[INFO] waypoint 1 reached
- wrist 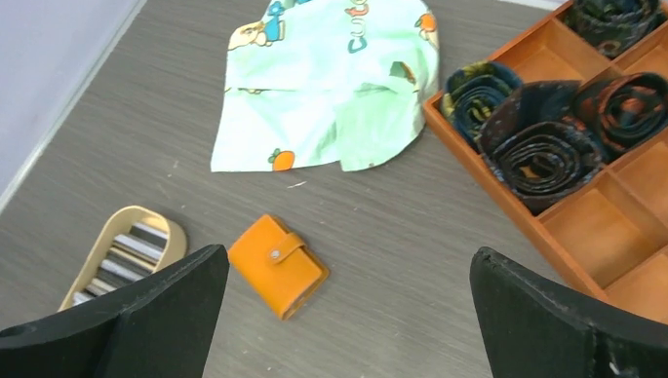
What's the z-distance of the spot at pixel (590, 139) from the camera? 37.9 centimeters
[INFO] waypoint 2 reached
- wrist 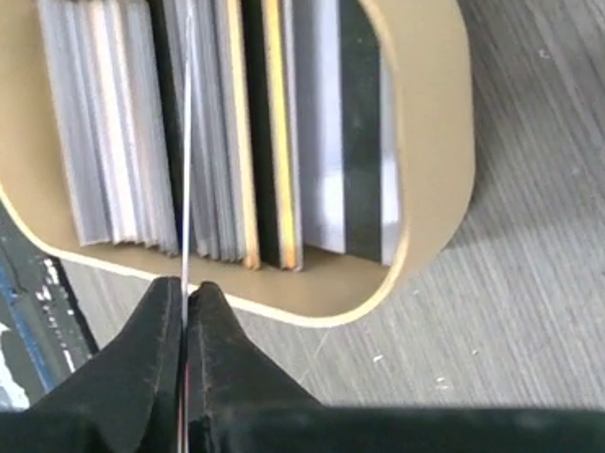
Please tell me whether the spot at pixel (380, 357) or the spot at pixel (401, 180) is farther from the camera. the spot at pixel (380, 357)
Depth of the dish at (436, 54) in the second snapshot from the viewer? 16.1 centimeters
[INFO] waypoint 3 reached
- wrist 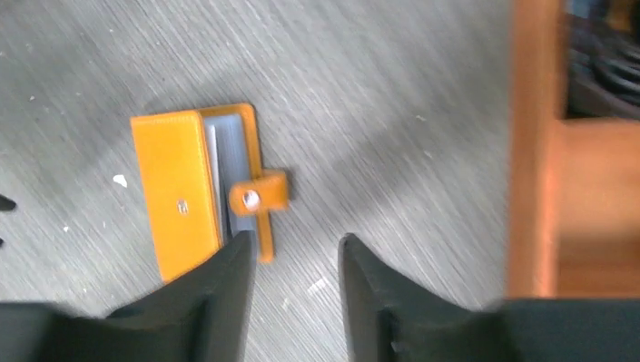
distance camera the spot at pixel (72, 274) 28.7 centimeters
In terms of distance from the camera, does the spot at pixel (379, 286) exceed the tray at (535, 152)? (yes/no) no
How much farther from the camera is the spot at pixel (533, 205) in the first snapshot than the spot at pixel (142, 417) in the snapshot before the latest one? 31.3 centimeters
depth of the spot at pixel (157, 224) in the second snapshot 23.2 centimeters
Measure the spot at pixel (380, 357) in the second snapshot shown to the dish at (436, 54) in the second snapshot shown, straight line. 11.3 centimeters
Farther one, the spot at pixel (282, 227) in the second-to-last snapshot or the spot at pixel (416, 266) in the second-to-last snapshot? the spot at pixel (282, 227) in the second-to-last snapshot
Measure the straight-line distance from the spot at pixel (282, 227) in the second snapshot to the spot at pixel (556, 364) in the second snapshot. 8.2 centimeters
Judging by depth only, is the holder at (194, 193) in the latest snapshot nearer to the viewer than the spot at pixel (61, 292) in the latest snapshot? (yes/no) yes
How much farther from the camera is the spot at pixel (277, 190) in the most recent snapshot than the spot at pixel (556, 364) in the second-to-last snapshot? 3.7 centimeters
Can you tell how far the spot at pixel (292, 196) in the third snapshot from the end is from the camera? 52.2 centimeters
